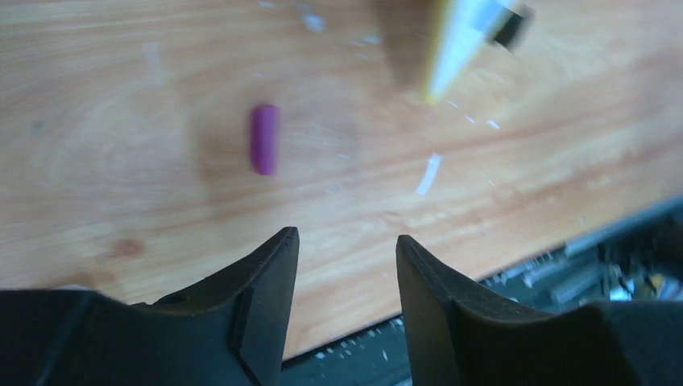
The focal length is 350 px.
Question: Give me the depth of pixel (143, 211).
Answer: 0.198 m.

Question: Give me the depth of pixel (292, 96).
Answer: 0.217 m.

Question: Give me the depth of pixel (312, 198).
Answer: 0.237 m.

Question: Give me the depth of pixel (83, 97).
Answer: 0.175 m.

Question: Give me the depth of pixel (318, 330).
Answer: 0.263 m.

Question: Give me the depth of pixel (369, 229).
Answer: 0.260 m.

